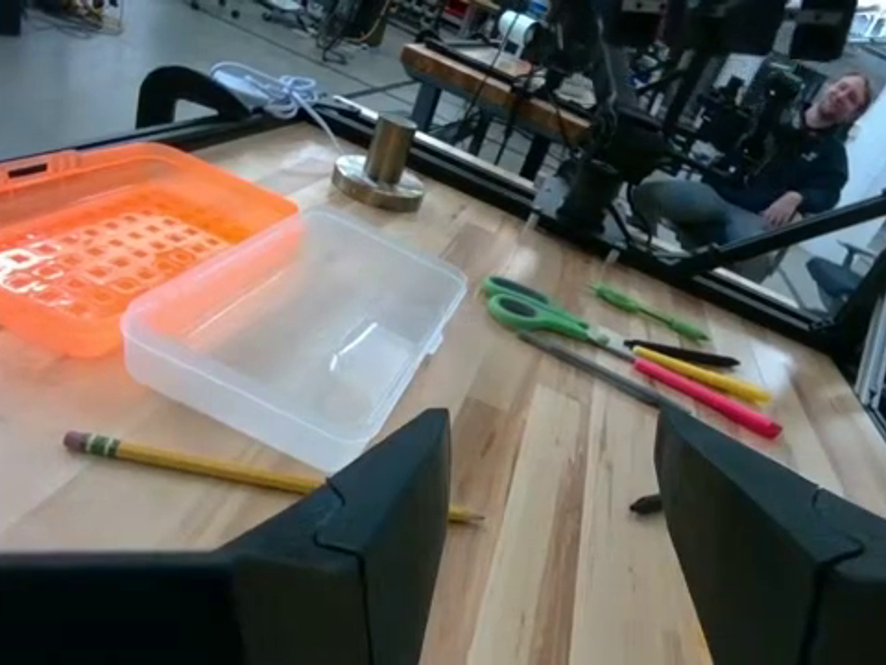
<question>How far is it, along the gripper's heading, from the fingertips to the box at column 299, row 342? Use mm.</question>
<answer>250 mm</answer>
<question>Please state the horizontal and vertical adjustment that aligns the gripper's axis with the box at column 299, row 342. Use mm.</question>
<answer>140 mm left and 74 mm down</answer>
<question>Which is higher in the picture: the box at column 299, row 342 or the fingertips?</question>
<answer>the box at column 299, row 342</answer>
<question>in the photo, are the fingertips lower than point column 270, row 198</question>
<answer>yes</answer>
